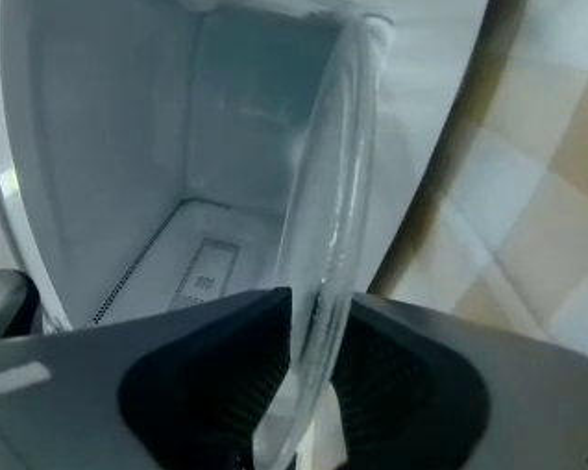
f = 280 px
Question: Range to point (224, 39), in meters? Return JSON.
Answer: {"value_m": 0.252}

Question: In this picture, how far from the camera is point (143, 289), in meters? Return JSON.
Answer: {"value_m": 0.300}

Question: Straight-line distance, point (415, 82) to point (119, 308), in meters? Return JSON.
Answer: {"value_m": 0.302}

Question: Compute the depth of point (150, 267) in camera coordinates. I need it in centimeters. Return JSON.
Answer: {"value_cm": 32.8}

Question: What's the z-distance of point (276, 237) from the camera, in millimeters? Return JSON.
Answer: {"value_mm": 415}

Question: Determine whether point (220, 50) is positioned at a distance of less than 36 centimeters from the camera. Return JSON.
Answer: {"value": true}

